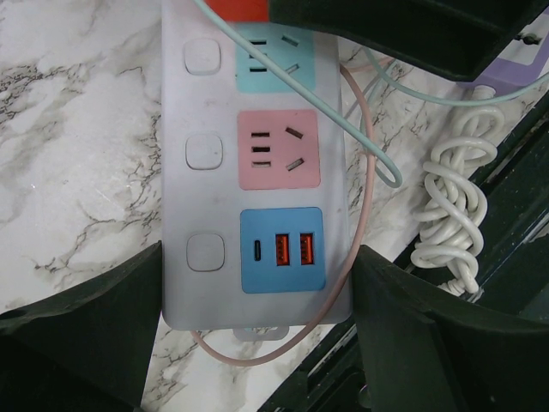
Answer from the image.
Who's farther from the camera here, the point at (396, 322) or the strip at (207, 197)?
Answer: the strip at (207, 197)
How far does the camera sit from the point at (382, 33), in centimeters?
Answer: 12.2 centimeters
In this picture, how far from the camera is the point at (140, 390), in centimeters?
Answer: 11.5 centimeters
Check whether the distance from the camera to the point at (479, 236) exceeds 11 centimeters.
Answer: yes
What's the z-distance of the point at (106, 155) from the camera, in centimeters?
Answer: 23.0 centimeters
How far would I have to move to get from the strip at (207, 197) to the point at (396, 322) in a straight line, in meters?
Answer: 0.085 meters
